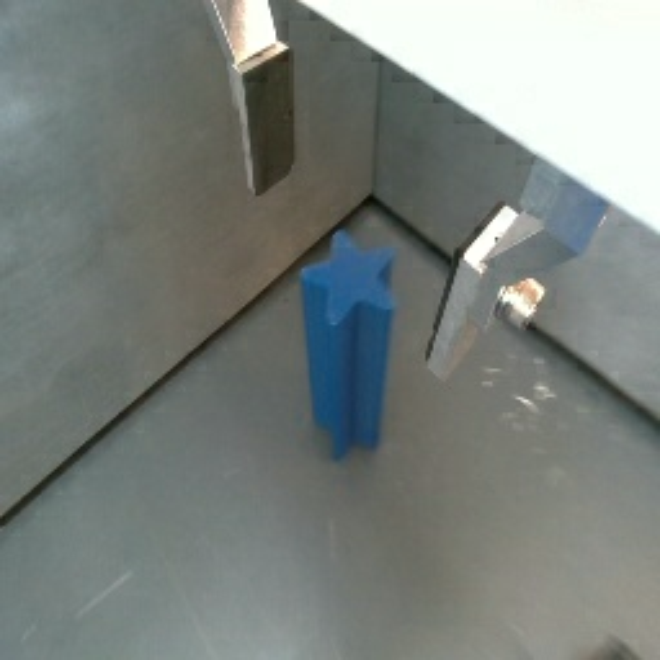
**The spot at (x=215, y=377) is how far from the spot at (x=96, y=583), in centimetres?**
approx. 11.2 cm

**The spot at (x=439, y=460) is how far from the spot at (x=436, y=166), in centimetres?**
approx. 17.7 cm

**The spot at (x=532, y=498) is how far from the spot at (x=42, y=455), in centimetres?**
approx. 28.9 cm

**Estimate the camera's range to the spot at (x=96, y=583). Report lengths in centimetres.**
approx. 21.8 cm

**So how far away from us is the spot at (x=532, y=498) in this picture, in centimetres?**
approx. 23.0 cm

